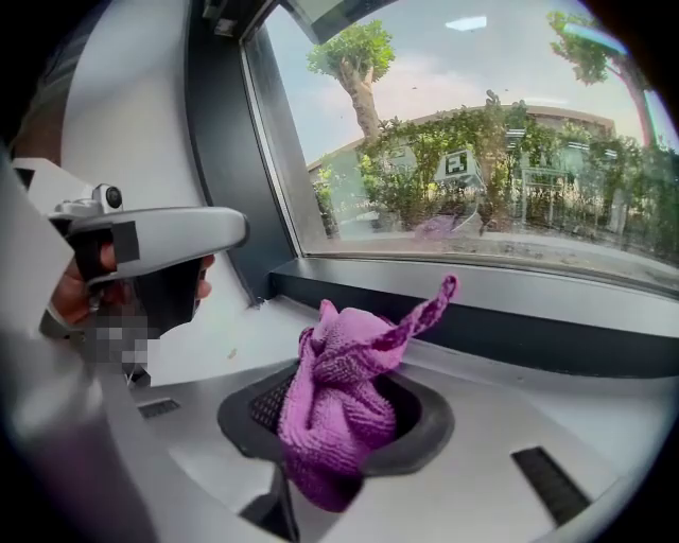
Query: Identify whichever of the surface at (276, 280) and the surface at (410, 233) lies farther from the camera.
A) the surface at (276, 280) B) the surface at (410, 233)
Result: A) the surface at (276, 280)
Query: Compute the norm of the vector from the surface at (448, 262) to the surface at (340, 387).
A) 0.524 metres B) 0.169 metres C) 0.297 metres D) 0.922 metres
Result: B) 0.169 metres
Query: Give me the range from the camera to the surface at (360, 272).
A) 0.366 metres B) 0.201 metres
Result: B) 0.201 metres
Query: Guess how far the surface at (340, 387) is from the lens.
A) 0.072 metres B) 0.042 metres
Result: A) 0.072 metres
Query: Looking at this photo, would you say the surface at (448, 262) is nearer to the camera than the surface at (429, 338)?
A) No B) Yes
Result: A) No
